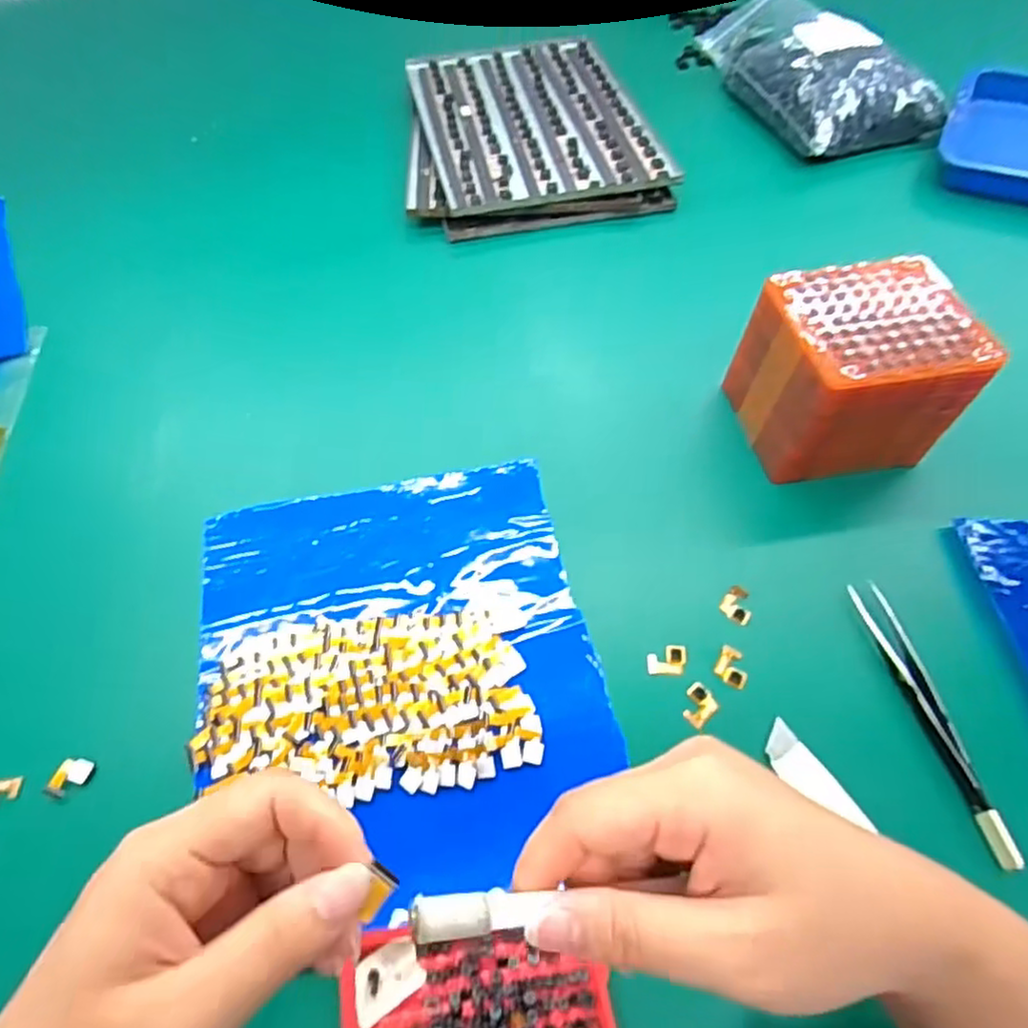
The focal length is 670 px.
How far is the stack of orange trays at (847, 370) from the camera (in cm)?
37.0
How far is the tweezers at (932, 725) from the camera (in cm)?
30.2
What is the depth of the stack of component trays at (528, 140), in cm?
58.2
